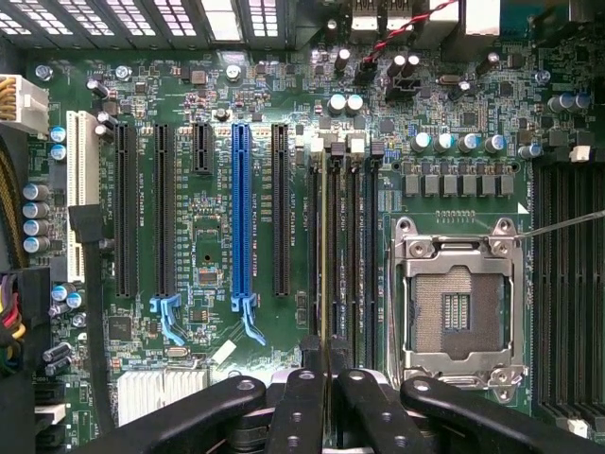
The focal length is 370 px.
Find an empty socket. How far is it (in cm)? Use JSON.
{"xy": [456, 308], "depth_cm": 20.1}
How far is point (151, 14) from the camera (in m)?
0.167
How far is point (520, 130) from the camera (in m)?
0.203
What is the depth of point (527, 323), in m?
0.205
